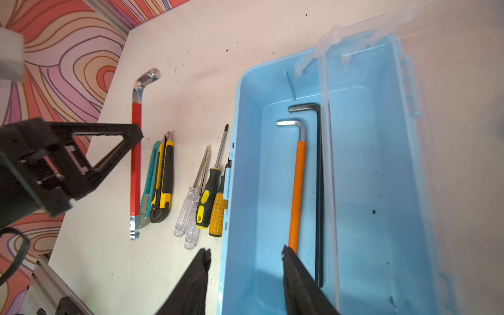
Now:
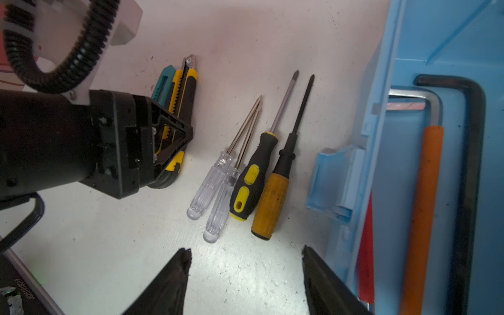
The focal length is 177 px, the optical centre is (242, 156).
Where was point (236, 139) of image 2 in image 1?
[197, 177]
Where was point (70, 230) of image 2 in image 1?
[109, 269]
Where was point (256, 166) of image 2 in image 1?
[207, 191]
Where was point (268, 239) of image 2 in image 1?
[220, 235]
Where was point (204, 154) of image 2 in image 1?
[183, 192]
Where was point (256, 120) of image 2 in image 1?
[207, 161]
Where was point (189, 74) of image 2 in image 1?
[167, 144]
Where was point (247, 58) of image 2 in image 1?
[199, 124]
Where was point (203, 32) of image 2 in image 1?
[174, 115]
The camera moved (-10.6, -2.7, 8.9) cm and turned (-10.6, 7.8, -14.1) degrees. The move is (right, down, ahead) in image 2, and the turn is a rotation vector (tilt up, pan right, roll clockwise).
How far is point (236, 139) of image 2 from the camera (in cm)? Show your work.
Same point in image 1: (197, 177)
Lens distortion: small
With the camera's turn undone = (197, 177) rotated by (10.6, -7.8, 14.1) degrees = (170, 129)
Disparity in x = 170 - 236 = -66 px
Pixels from centre = 170 - 242 = -72 px
Depth = (focal length * move right - pixels from centre * move ahead) / disparity = (177 * (-10.6) - (-72) * 8.9) / (-66) = (-1876.2 - (-640.8)) / (-66) = -1235.4 / (-66) = 18.7 cm
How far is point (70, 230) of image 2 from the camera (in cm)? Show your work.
Same point in image 1: (109, 269)
Lens distortion: small, but non-square pixels can throw off triangulation
Depth by eye ~ 24.5 cm
